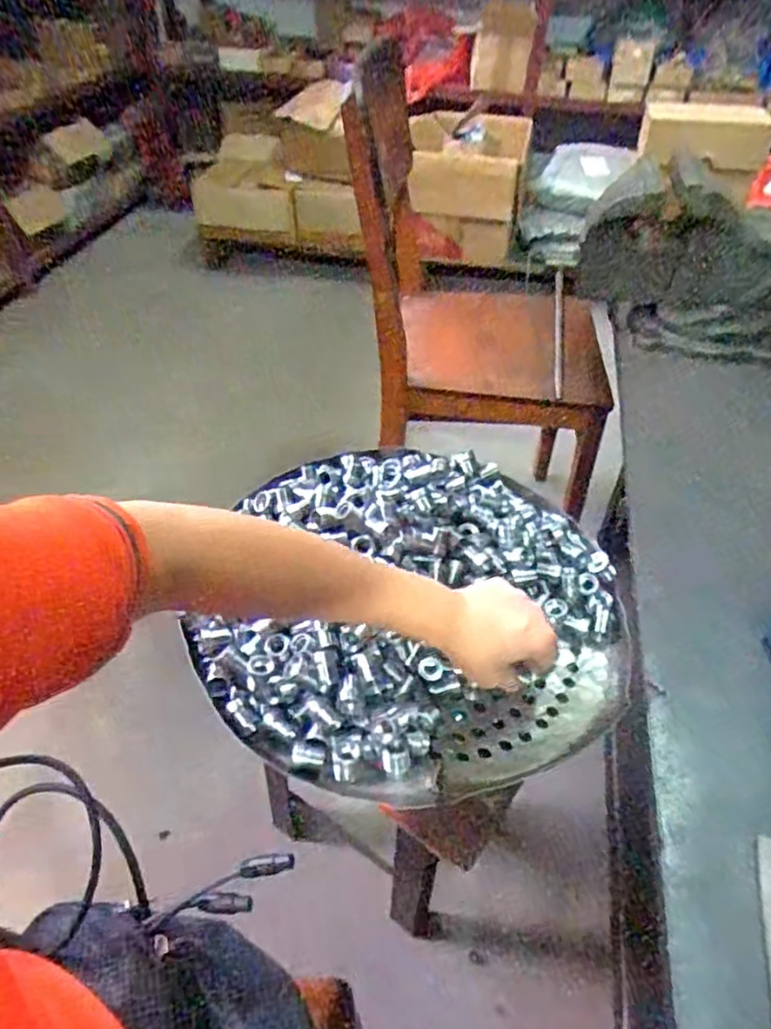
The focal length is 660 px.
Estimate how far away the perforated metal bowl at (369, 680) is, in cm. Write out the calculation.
Edges: (182, 632), (629, 632)
Physical size ≈ 38.5 cm
Size in pixels = 629 − 182 = 447 px
Depth = focal length × physical size ÷ size in pixels = 660 × 38.5 ÷ 447 = 56.8 cm
